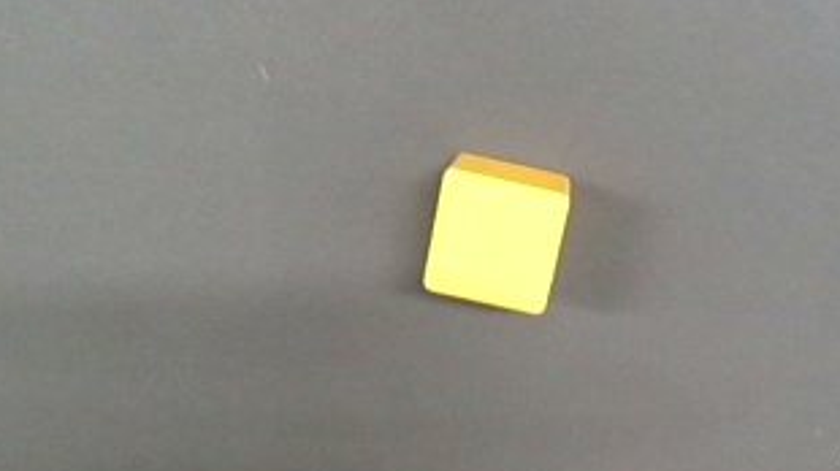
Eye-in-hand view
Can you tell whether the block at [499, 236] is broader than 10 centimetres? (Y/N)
N
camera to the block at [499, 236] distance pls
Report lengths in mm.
approx. 409 millimetres
